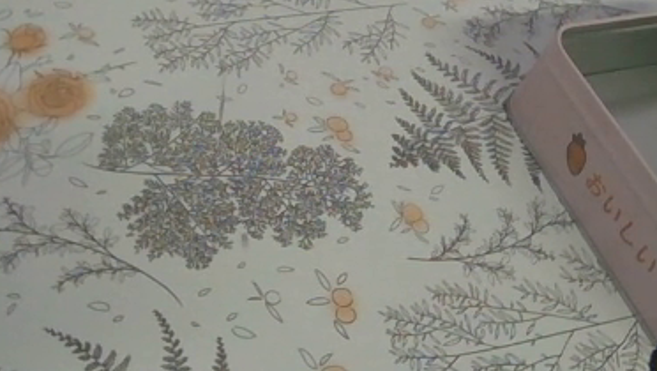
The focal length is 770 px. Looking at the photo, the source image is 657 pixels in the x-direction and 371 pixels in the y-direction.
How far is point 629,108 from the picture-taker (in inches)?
18.31

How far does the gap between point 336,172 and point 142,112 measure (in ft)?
0.325

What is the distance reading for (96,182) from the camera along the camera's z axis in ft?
1.103

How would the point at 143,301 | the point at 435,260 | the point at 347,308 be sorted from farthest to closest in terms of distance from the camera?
the point at 435,260
the point at 347,308
the point at 143,301

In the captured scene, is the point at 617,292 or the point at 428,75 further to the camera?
the point at 428,75

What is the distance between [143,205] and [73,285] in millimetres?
48

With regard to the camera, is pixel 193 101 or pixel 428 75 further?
pixel 428 75

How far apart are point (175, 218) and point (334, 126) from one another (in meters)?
0.101

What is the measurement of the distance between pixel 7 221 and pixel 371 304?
160 millimetres

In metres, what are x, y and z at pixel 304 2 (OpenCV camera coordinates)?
(-0.014, -0.107, 0.439)

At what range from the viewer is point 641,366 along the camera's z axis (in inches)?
14.43

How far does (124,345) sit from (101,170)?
8.3cm

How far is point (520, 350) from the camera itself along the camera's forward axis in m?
0.353

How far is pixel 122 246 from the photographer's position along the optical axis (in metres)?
0.324

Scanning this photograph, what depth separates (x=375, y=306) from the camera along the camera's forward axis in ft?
1.126

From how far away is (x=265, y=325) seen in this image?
0.323m

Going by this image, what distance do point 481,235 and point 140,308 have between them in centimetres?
16.8

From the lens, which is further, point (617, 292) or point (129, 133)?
point (617, 292)

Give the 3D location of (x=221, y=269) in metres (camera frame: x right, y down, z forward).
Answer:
(-0.047, 0.036, 0.332)

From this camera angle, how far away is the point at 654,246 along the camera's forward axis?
0.363 m

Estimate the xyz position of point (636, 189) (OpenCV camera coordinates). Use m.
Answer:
(0.140, 0.001, 0.363)

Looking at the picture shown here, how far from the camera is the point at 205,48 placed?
39.8 centimetres

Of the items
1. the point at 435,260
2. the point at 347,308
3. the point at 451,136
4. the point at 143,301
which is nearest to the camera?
the point at 143,301
